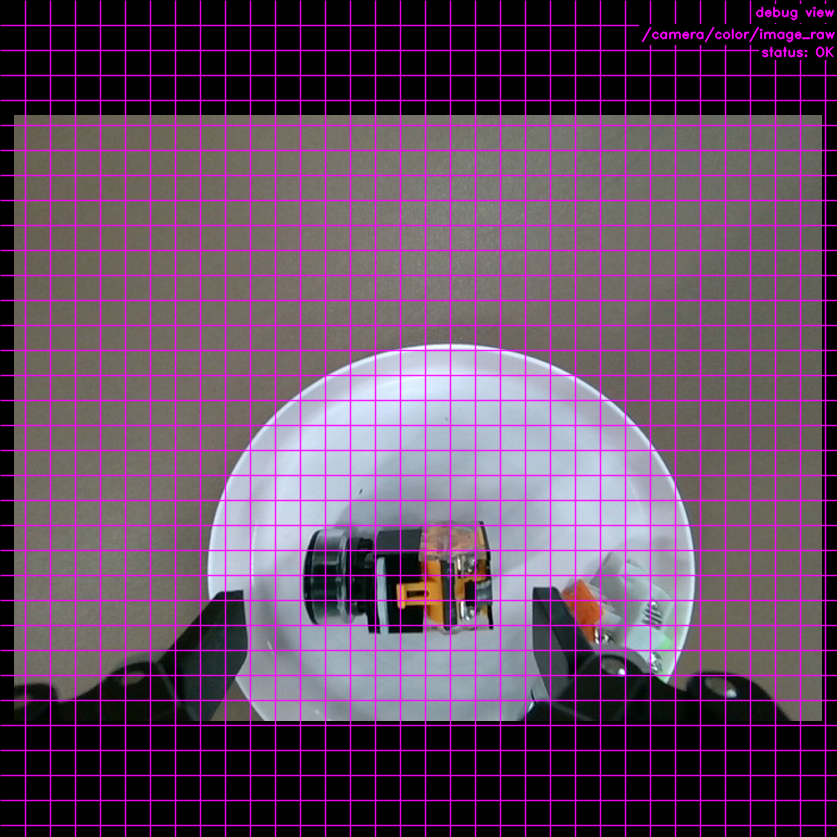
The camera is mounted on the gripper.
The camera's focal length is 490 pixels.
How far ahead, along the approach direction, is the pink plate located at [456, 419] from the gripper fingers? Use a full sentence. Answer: For the fingertips to be even with the pink plate located at [456, 419], the arm must advance 36 mm.
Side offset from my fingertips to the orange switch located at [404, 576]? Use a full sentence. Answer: The side offset from the fingertips to the orange switch located at [404, 576] works out to 5 mm right.
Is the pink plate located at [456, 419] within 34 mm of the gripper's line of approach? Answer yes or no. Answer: No.
